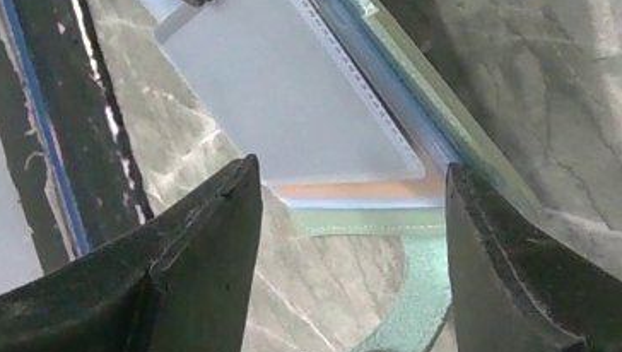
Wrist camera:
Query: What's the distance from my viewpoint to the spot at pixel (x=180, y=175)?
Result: Around 29.0 cm.
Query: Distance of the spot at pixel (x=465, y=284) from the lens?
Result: Around 10.8 cm.
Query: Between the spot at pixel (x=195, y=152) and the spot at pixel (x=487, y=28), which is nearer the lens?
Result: The spot at pixel (x=487, y=28).
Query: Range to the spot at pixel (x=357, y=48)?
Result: Around 14.9 cm.
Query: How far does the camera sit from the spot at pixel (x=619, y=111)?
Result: Around 15.1 cm.
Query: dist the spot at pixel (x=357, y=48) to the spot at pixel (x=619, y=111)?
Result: Around 5.7 cm.
